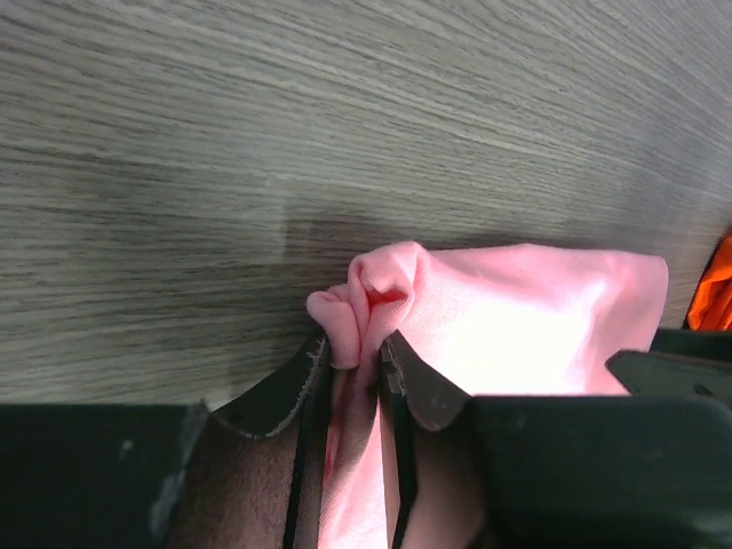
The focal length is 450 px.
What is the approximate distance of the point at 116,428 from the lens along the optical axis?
3.2 cm

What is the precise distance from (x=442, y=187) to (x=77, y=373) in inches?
4.92

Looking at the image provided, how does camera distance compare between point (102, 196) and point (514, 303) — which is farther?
point (514, 303)

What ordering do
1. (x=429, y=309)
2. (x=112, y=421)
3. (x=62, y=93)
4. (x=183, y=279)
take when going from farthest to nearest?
1. (x=429, y=309)
2. (x=183, y=279)
3. (x=62, y=93)
4. (x=112, y=421)

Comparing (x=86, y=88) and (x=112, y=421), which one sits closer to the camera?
(x=112, y=421)

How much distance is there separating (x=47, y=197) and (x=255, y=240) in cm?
4.9

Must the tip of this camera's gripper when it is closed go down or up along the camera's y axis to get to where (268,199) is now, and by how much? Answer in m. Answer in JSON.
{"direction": "up", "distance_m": 0.040}

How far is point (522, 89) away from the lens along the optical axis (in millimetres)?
170

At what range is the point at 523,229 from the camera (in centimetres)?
20.2

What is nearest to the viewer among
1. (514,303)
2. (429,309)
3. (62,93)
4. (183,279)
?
(62,93)

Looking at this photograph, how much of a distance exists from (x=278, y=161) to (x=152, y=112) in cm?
3.3

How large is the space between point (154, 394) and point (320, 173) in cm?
7.7

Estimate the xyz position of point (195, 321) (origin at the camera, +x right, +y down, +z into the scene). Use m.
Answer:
(-0.047, 0.012, 0.123)

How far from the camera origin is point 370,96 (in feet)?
0.433

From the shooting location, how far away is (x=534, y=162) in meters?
0.190

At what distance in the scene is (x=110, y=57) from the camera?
0.302 feet

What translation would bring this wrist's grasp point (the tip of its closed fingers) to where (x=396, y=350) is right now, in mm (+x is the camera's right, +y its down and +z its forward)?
(11, 0, -35)

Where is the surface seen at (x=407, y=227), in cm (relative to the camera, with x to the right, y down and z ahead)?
(1.4, -1.8, 15.9)

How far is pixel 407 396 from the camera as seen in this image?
0.084m

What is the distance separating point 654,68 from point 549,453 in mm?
260

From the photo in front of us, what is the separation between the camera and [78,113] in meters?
0.092

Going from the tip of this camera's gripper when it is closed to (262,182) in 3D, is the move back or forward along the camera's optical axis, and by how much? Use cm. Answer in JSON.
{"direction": "back", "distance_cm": 2.8}

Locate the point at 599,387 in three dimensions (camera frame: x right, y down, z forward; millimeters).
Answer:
(131, 62, 250)

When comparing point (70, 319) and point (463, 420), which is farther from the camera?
point (70, 319)

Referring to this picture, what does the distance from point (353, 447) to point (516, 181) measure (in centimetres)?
12.4

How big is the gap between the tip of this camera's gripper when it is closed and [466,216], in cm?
6.5

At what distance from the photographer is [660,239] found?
0.996ft
